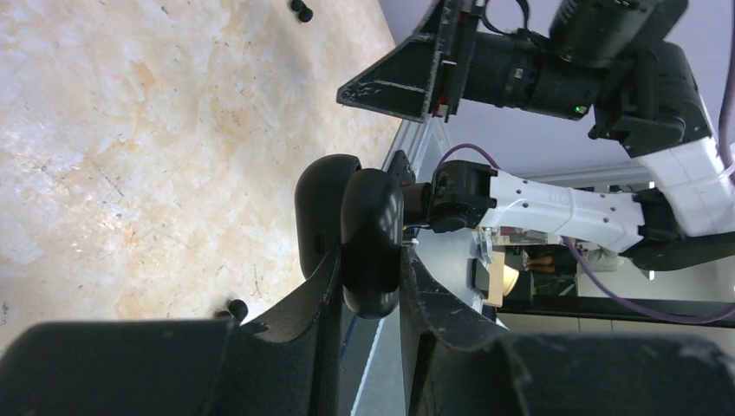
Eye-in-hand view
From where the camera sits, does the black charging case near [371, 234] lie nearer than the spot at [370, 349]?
Yep

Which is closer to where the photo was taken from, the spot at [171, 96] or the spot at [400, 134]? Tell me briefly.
The spot at [171, 96] is nearer the lens.

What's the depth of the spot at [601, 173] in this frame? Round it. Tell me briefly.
0.77 meters, roughly.

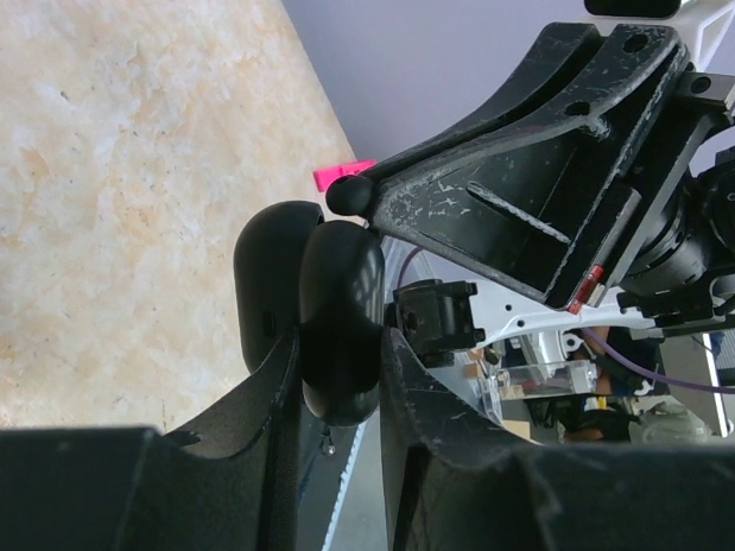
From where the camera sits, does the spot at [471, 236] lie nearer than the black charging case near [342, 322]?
Nope

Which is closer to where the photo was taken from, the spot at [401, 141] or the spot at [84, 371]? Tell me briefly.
The spot at [84, 371] is nearer the lens.

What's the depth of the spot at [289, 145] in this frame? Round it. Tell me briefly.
0.57 meters, roughly.

